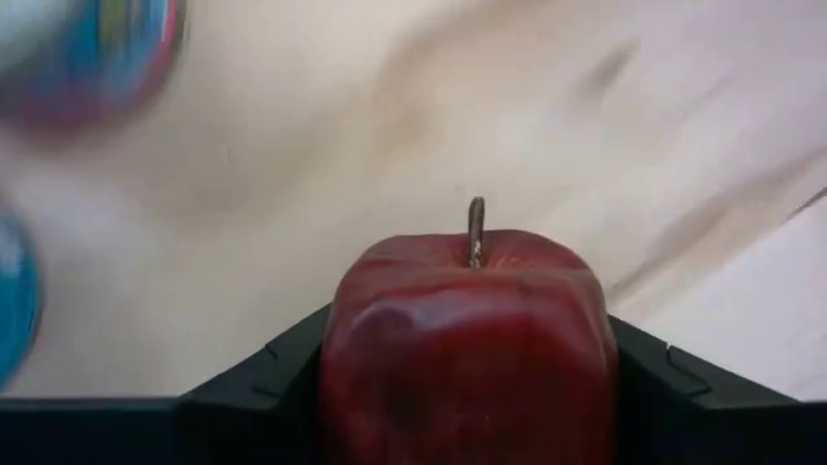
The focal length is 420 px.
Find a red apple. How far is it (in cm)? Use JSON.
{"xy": [472, 349], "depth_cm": 6.3}
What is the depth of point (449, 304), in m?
0.066
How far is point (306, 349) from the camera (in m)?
0.073
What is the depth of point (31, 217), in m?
0.136
